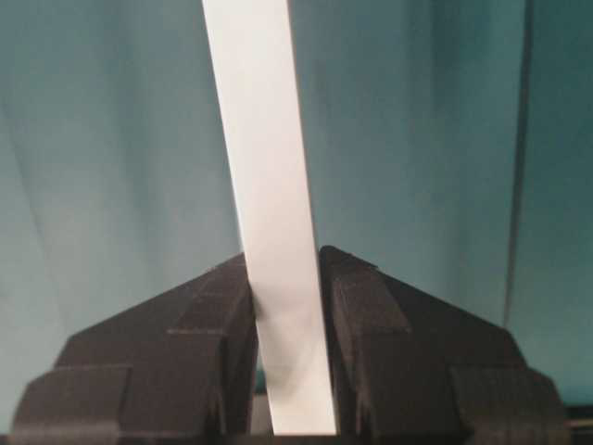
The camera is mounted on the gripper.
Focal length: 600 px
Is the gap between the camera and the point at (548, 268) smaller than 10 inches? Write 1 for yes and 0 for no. 0
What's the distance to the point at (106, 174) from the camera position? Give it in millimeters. 394 millimeters
